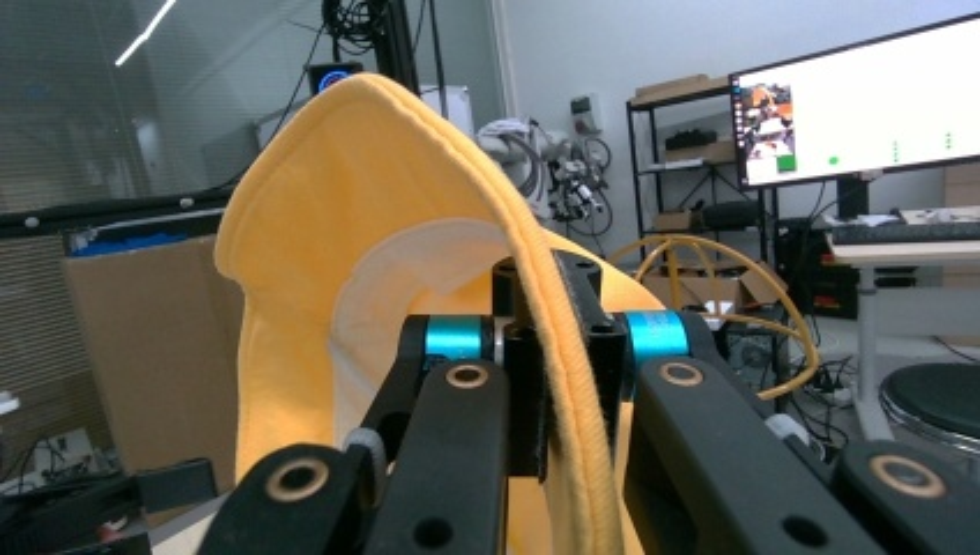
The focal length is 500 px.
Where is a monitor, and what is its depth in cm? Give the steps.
Location: (856, 105)
Edges: (852, 47), (871, 172)
Apparent size = sqrt((871 - 852)**2 + (172 - 47)**2) = 126 px
Actual size ~ 34.5 cm
Depth = focal length * actual size / apparent size = 500 * 34.5 / 126 = 136.9 cm
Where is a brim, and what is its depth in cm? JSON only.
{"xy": [382, 197], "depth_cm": 18.1}
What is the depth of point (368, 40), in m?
1.312
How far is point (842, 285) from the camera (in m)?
2.418
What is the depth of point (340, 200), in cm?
18.2
